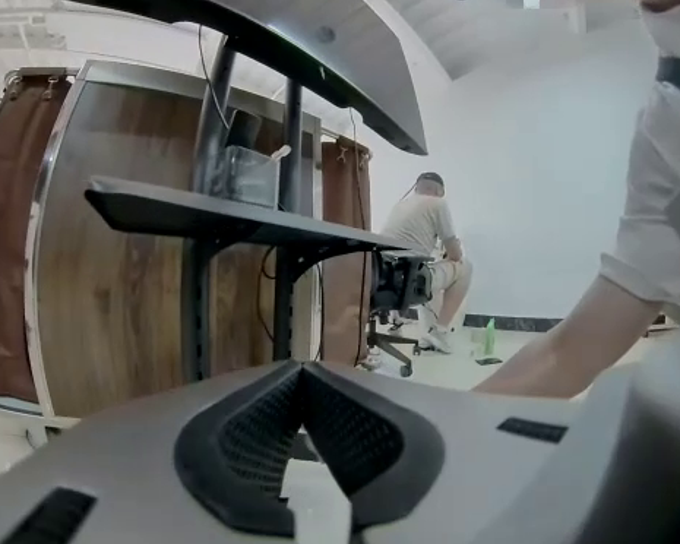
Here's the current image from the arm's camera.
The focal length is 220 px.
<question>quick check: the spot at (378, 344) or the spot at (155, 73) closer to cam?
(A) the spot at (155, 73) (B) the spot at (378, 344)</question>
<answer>(A)</answer>
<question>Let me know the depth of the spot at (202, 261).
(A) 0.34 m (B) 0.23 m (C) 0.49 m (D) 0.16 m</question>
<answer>(A)</answer>
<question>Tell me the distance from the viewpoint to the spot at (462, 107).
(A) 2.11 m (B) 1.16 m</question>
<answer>(A)</answer>
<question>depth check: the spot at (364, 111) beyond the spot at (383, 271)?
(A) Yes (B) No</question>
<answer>(B)</answer>
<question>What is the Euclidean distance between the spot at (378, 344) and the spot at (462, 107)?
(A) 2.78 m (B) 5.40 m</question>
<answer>(A)</answer>
